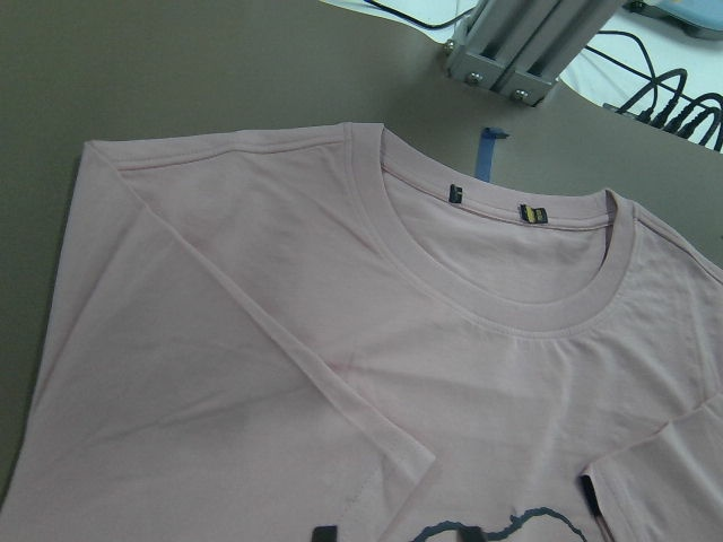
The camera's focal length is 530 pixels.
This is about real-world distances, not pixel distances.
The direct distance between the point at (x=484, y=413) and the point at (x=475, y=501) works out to 4.1cm.
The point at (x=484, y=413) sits 26.1cm from the camera.
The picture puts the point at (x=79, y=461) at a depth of 20.3cm.
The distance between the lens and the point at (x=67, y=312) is 22.3cm.
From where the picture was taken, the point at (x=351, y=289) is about 26.5cm away.
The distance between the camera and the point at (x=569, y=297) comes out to 30.3cm.
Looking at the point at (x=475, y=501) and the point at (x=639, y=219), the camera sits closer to the point at (x=475, y=501).
